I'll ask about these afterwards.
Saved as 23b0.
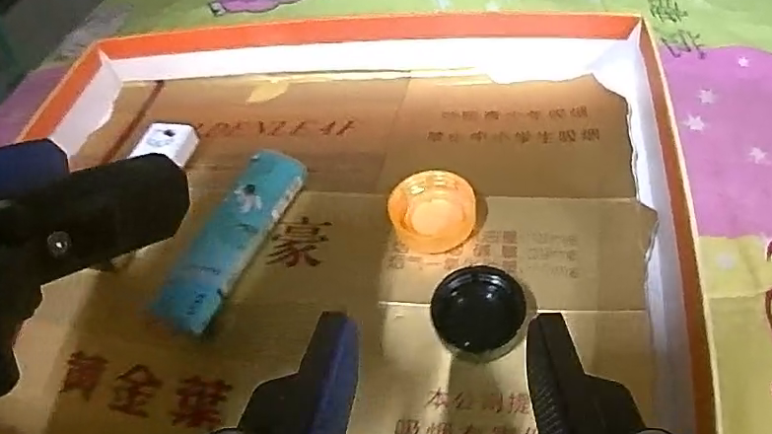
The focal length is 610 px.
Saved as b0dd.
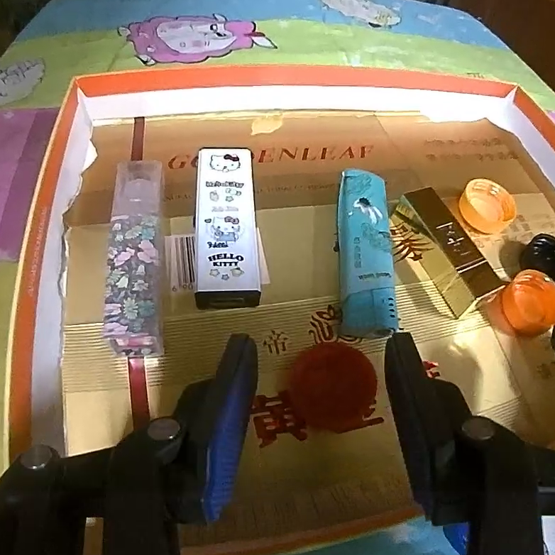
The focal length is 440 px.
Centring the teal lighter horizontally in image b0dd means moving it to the left.
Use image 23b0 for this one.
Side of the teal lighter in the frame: left.
